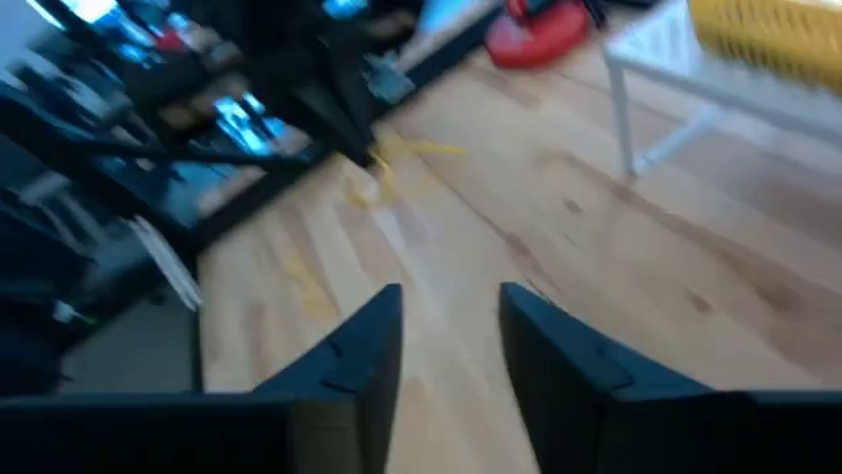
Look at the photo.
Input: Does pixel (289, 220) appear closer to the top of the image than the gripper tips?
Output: yes
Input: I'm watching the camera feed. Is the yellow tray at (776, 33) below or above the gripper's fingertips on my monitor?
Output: above
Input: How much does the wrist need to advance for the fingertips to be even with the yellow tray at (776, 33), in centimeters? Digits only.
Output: 14.9
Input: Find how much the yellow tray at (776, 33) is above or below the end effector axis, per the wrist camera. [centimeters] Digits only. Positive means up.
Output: 7.6
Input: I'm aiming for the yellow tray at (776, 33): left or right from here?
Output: right
